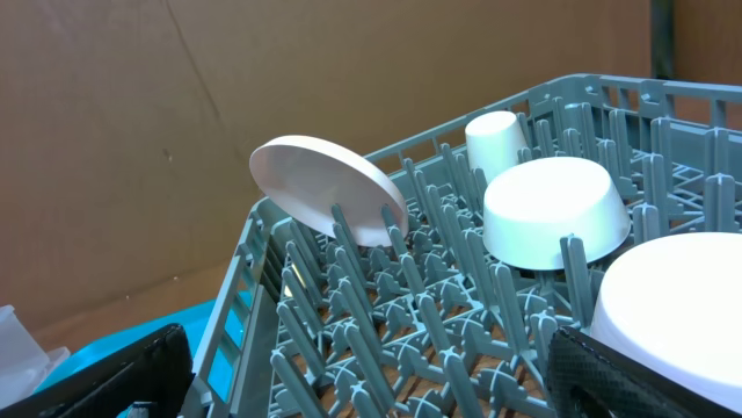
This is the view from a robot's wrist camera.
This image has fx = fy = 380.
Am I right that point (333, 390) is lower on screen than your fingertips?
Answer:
yes
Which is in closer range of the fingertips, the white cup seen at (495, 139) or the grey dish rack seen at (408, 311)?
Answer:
grey dish rack
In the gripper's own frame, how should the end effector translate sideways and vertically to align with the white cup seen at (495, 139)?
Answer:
right by 13.5 cm, down by 3.0 cm
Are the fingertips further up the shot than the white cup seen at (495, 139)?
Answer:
no
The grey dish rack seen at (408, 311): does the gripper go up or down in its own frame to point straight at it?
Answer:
down
